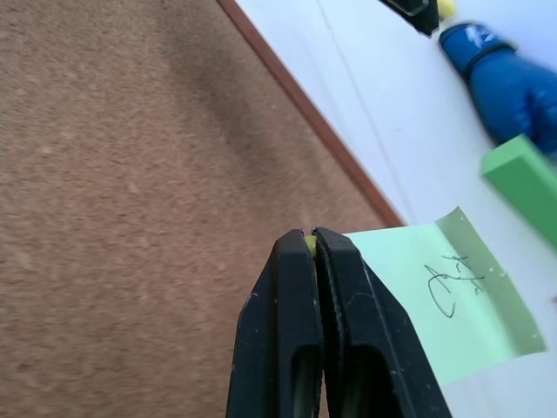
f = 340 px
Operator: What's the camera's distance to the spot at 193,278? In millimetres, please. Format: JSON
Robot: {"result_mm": 147}
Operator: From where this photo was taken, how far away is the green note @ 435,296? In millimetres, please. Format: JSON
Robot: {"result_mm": 118}
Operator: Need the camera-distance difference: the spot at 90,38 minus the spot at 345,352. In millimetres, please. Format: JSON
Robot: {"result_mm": 114}
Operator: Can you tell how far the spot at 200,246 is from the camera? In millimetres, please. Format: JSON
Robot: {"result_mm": 156}
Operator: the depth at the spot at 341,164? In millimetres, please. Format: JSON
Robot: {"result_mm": 247}
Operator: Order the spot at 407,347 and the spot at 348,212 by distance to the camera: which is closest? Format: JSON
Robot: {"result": "spot at 407,347"}
